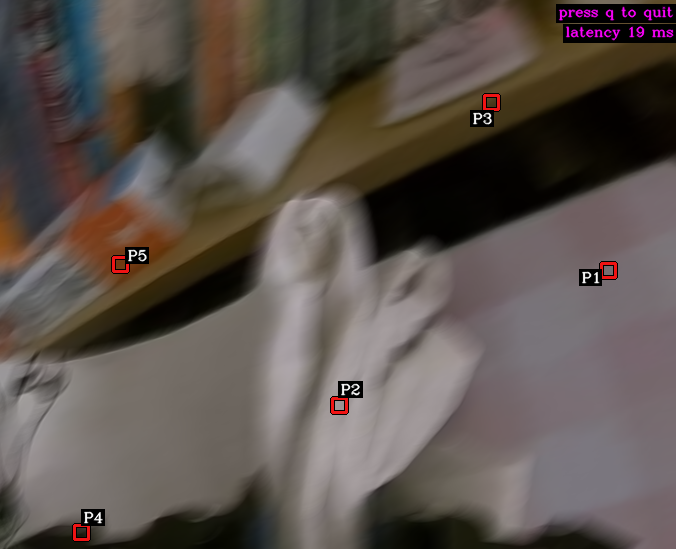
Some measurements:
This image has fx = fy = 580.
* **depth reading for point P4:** 0.078 metres
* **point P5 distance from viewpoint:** 0.296 metres
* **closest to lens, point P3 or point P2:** point P2
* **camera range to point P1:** 0.173 metres
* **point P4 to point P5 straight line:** 0.235 metres
